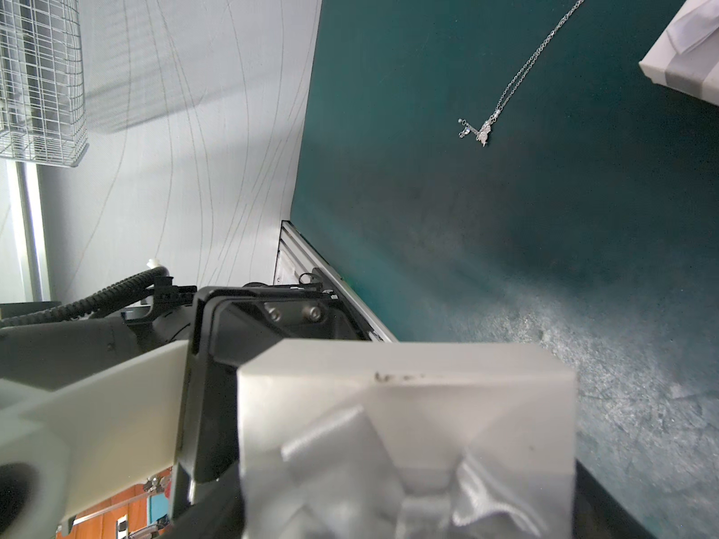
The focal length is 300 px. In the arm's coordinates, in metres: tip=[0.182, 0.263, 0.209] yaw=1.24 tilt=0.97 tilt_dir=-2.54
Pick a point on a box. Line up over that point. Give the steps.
Box: pixel (707, 62)
Going straight down, the gripper lands at: (606, 347)
Error right in the picture ≈ 0.061 m
Error up in the picture ≈ 0.155 m
Picture right, in the arm's axes = (cos(yaw), sin(yaw)) = (cos(1.24), sin(1.24)) = (0.325, 0.946)
Picture up, in the arm's axes = (-sin(yaw), cos(yaw)) = (-0.946, 0.325)
Move = error right × picture right + error up × picture up = 0.061 × (0.325, 0.946) + 0.155 × (-0.946, 0.325) = (-0.127, 0.108) m
Target = tip + move = (0.182, 0.263) + (-0.127, 0.108) = (0.055, 0.371) m
Length of the move = √((-0.127)² + 0.108²) = 0.167 m
Lined up already (within 0.02 m)? 0.167 ≥ 0.02, so no
